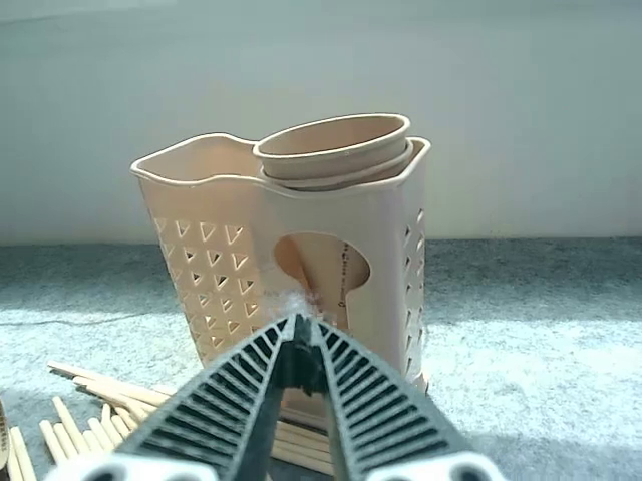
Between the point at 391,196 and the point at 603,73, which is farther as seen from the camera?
the point at 603,73

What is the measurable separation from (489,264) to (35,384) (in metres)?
0.379

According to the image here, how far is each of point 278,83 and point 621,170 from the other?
1.078 ft

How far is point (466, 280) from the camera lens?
1.311 feet

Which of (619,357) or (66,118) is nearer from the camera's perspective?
(619,357)

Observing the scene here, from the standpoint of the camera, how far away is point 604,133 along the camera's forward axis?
1.338 ft

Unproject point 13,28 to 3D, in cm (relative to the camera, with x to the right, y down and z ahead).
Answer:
(-30.3, -20.2, 42.5)

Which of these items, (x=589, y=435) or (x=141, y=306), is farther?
(x=141, y=306)

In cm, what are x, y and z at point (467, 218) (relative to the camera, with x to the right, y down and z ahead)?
(13.8, -2.3, 46.2)

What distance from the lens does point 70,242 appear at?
1.756 feet

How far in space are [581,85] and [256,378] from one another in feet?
1.335

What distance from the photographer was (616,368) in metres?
0.294

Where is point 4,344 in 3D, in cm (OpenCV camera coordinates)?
(-26.6, 8.4, 36.7)

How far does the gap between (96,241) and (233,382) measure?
0.504 meters

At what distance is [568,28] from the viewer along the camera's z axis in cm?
37.2

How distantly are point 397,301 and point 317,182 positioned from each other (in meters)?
0.070

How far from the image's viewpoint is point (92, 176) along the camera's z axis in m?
0.493

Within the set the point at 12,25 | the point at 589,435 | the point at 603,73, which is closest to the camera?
the point at 589,435

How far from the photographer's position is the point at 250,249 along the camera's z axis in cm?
22.4

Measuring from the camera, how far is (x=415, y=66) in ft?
1.313

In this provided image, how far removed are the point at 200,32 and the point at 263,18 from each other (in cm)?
6.0

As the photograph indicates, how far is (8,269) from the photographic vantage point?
48.9cm

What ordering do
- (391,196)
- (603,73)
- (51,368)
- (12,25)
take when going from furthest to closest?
(12,25)
(603,73)
(51,368)
(391,196)
